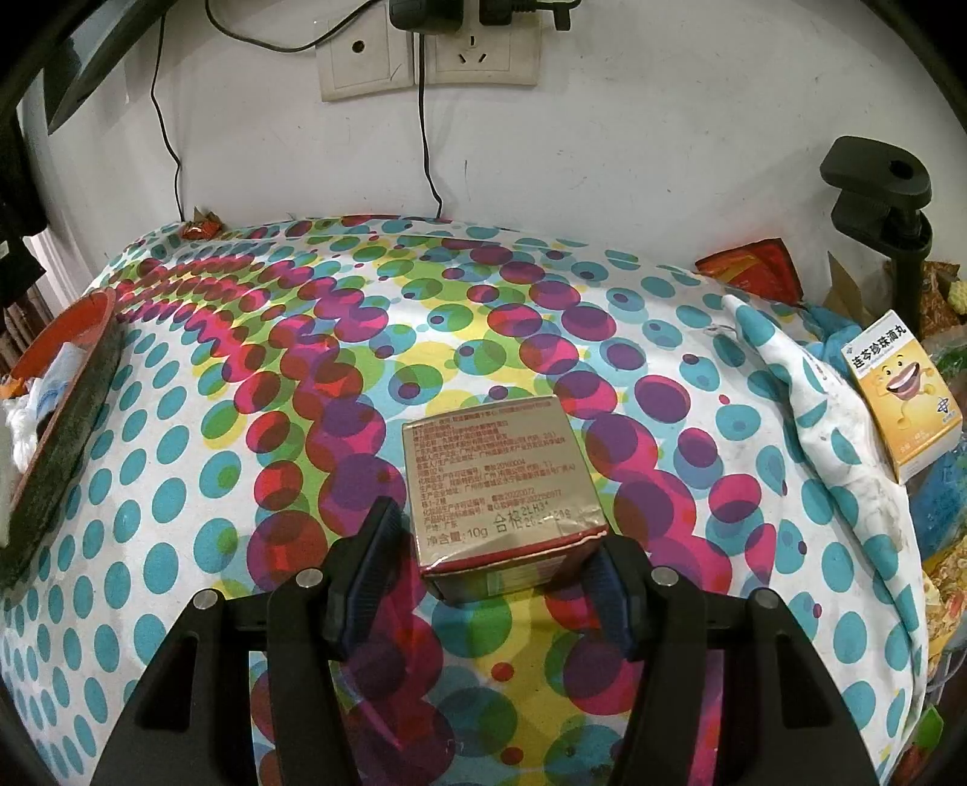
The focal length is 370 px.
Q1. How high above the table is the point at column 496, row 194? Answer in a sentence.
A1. Measured up from the table, the point at column 496, row 194 is at 1.0 inches.

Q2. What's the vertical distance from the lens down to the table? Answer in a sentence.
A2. The lens's height over the table is 4.7 inches.

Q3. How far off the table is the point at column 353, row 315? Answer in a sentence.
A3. Relative to the table, the height of the point at column 353, row 315 is 0.0 inches.

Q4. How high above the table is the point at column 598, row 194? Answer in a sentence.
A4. The point at column 598, row 194 is 1.5 inches above the table.

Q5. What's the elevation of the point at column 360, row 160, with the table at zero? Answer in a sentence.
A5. Measured up from the table, the point at column 360, row 160 is at 2.2 inches.

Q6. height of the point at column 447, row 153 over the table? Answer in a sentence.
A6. Measured up from the table, the point at column 447, row 153 is at 2.3 inches.

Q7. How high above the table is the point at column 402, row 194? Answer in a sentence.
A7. Measured up from the table, the point at column 402, row 194 is at 0.9 inches.

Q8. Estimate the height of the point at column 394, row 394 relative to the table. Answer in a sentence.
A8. Relative to the table, the height of the point at column 394, row 394 is 0.0 inches.

